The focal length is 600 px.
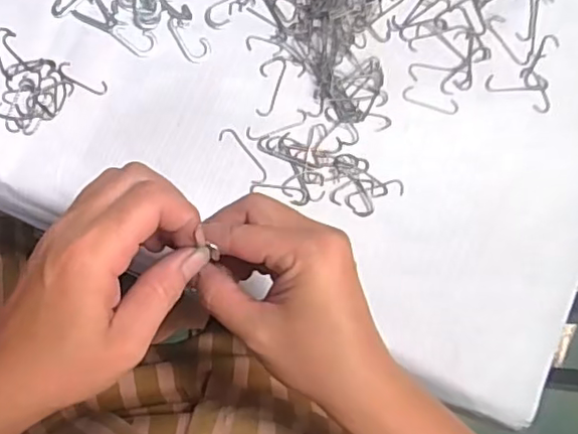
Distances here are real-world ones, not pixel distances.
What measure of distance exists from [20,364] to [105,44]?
240 mm

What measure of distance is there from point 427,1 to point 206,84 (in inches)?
6.75

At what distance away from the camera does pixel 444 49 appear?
18.08 inches

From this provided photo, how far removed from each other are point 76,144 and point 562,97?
33.6 centimetres

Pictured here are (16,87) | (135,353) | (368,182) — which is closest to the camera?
(135,353)

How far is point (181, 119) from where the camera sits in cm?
40.3

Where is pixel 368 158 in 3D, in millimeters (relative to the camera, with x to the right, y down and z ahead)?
(49, -40, 432)

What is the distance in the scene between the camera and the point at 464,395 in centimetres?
43.2

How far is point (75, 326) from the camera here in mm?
233

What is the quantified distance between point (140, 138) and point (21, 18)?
115mm

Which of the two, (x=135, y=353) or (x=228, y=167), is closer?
(x=135, y=353)

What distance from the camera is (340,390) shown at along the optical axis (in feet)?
0.93

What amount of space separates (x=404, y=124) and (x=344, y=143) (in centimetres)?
4.5

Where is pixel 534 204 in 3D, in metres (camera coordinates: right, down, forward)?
(0.158, -0.008, 0.455)

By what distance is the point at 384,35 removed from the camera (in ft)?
1.47

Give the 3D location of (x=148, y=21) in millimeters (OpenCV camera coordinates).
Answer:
(-98, -134, 403)

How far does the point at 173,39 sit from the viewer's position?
1.336ft

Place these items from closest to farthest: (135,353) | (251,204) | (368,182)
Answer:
(135,353) → (251,204) → (368,182)

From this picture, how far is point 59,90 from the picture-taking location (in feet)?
1.25

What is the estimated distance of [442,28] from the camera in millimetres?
461

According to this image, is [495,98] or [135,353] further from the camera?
[495,98]

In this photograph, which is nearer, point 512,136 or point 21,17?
point 21,17

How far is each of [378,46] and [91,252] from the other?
0.930ft
